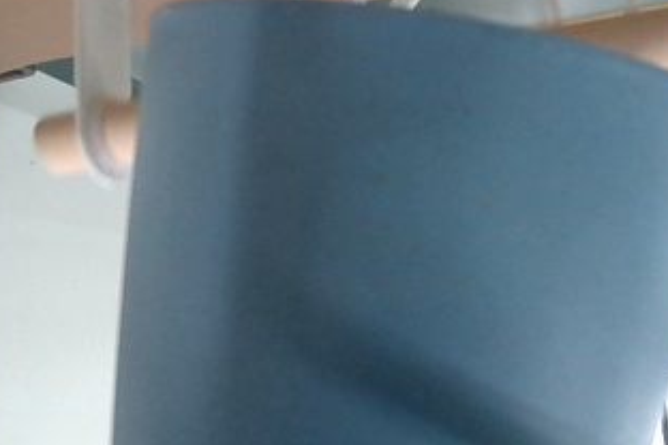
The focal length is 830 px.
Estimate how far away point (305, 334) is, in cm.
7.9
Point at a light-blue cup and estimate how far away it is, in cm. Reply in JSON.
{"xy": [416, 229], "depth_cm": 7.7}
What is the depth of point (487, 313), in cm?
7.9
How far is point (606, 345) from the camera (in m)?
0.09
